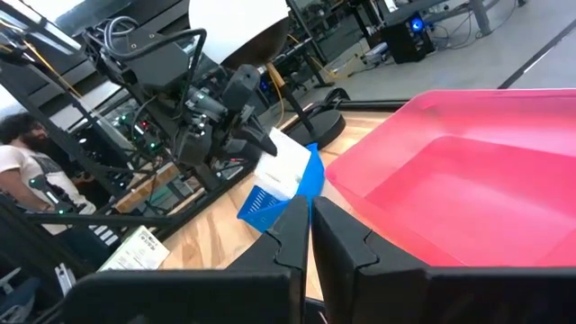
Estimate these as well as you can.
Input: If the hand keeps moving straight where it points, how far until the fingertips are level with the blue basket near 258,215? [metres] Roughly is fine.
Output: 0.28 m
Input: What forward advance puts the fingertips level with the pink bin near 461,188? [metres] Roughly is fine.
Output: 0.19 m
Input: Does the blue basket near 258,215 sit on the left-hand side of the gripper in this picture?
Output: yes
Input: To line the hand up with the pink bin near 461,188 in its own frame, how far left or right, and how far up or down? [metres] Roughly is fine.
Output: right 0.18 m, down 0.08 m
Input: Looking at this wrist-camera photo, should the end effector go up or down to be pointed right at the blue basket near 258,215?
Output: down
